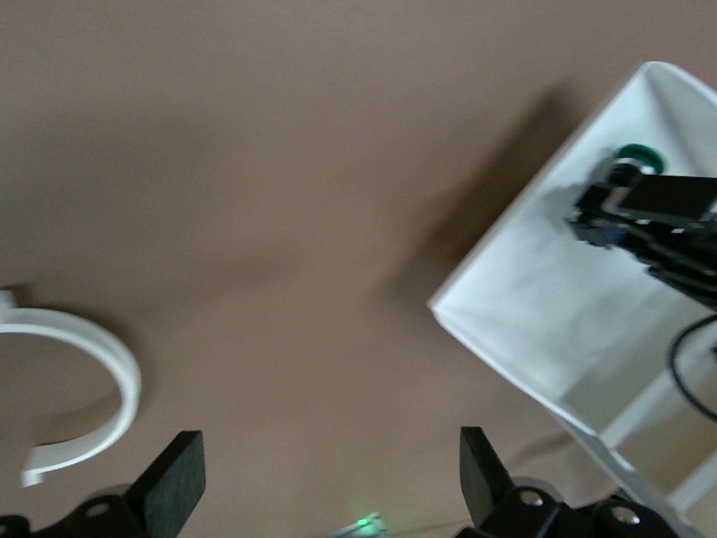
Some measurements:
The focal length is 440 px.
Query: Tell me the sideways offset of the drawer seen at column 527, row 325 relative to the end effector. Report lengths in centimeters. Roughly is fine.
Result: It's 18 cm to the right.
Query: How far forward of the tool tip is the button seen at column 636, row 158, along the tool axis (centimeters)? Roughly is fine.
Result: 21 cm from the fingertips.
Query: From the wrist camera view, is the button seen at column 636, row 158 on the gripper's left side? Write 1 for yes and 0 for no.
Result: 0
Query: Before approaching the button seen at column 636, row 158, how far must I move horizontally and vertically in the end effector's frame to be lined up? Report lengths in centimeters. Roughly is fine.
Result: You'd move 24 cm to the right and 14 cm up.
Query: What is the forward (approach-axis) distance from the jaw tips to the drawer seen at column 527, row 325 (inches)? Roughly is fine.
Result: Close to 11 in.
